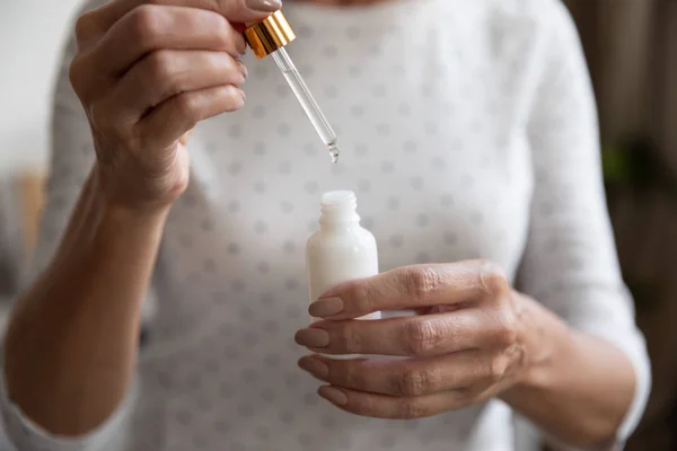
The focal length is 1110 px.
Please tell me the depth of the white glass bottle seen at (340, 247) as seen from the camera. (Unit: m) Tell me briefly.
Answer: The camera sees the white glass bottle seen at (340, 247) at a depth of 0.521 metres.
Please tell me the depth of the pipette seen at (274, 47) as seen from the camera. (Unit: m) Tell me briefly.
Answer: The camera sees the pipette seen at (274, 47) at a depth of 0.499 metres.
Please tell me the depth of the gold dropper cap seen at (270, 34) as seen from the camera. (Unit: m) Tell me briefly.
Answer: The camera sees the gold dropper cap seen at (270, 34) at a depth of 0.497 metres.
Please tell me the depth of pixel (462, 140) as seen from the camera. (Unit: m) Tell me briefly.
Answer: The camera sees pixel (462, 140) at a depth of 0.711 metres.
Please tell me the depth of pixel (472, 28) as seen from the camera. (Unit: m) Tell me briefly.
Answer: The camera sees pixel (472, 28) at a depth of 0.742 metres.
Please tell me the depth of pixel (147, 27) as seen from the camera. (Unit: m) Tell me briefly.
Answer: The camera sees pixel (147, 27) at a depth of 0.478 metres.
